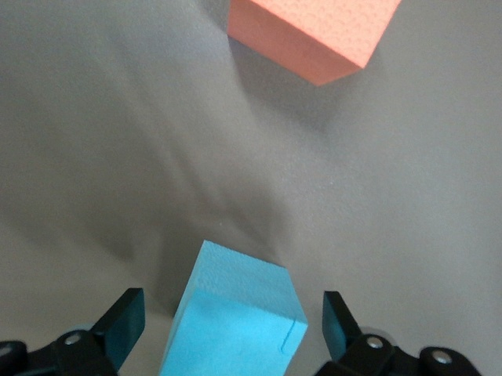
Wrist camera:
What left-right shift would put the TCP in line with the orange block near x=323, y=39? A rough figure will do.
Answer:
right 4 cm
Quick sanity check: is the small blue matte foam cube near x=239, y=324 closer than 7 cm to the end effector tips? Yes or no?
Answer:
yes
